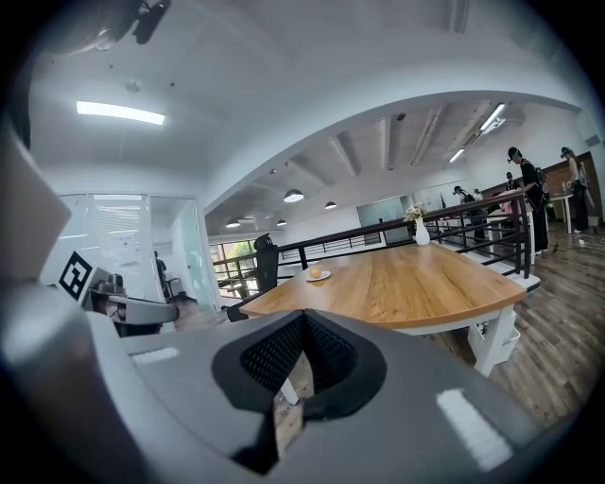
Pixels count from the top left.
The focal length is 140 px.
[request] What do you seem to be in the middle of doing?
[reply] I seem to be approaching a table, perhaps to pick up the round orange item on the plate.
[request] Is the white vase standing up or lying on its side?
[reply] The white vase is standing upright.
[request] From the camera, how far is the food at pixel (314,273)? Answer in m. Round it. Tell me briefly.
[reply] I'd say 0.8 m.
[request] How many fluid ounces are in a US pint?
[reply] There are 16 US fluid ounces in a US pint.
[request] What's the depth of the chair at pixel (266,269) in this frame? Answer in m. Round it. Tell me briefly.
[reply] Estimated at 1.5 m.
[request] How far off is the surface at (183,266) from whoever took this picture? Answer in m. Round it. Tell me briefly.
[reply] 3.5 m or so.
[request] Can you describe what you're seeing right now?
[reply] I see a wooden table with a small round orange item on a plate and a white vase of flowers, in a bright office-like space with dark railings and several people standing in the background on the right.
